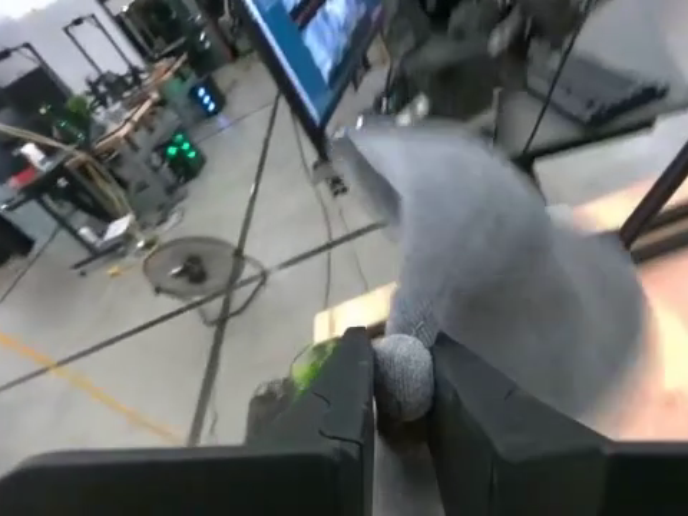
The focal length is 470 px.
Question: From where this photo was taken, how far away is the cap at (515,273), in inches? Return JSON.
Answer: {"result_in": 4.6}

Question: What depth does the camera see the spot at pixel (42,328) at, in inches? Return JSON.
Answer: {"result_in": 160.5}

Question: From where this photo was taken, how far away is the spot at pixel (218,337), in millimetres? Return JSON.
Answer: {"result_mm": 2701}

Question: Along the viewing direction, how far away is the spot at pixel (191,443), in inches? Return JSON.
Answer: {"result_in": 85.1}

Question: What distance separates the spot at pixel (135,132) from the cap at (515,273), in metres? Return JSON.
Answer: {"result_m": 5.790}

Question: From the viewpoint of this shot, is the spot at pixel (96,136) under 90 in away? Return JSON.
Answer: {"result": false}

